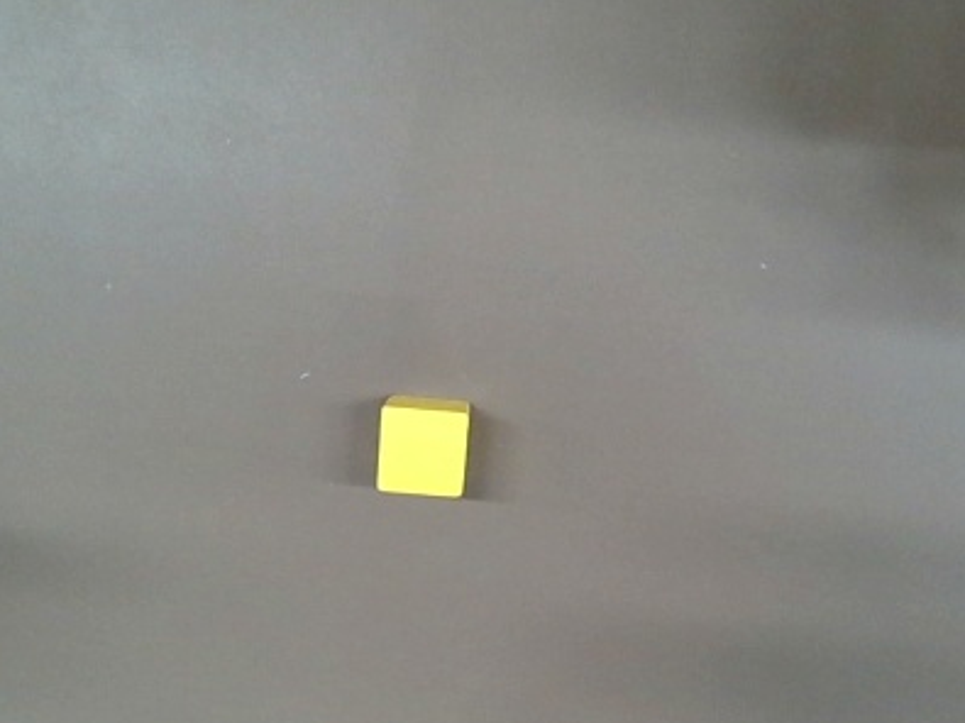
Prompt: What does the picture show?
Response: A single yellow cube sits on a plain grayish-brown surface with soft shadows around it.

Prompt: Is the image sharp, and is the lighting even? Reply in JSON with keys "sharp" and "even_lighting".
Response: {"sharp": false, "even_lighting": false}

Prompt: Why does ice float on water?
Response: Ice floats because it is less dense than liquid water.

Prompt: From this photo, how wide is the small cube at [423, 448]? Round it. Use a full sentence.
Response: The small cube at [423, 448] measures 5 cm across.

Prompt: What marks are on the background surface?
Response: A few tiny white specks

